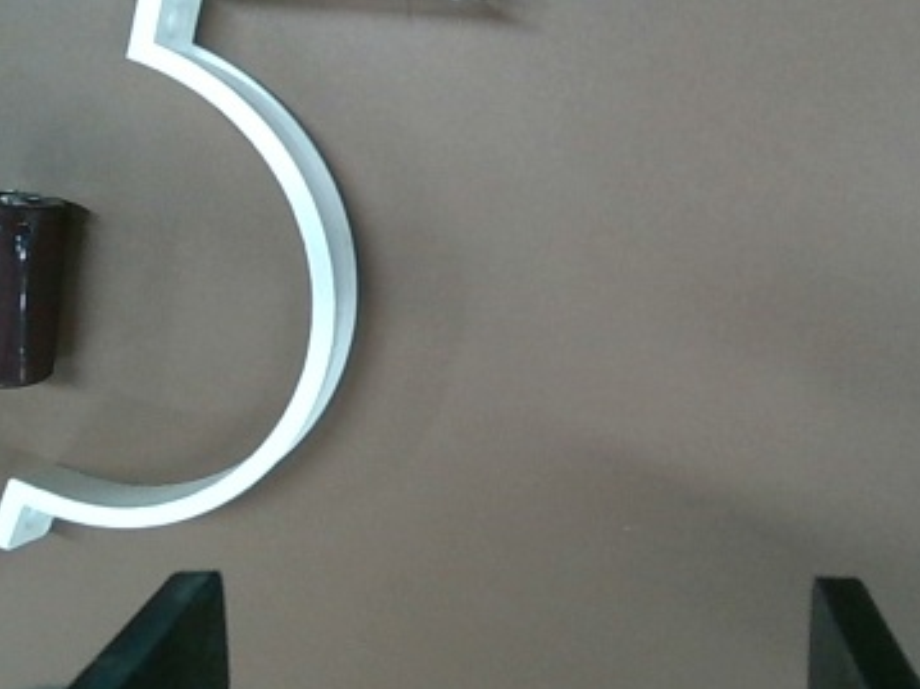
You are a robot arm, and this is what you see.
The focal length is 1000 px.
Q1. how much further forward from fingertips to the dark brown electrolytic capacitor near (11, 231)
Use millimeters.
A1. 157 millimeters

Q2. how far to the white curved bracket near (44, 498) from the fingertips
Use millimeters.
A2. 234 millimeters

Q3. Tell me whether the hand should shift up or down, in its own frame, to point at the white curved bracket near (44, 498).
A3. down

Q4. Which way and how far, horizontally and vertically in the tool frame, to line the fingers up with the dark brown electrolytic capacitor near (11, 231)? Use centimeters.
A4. left by 17.2 centimeters, up by 5.6 centimeters

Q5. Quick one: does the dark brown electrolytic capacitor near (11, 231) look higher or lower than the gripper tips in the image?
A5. higher

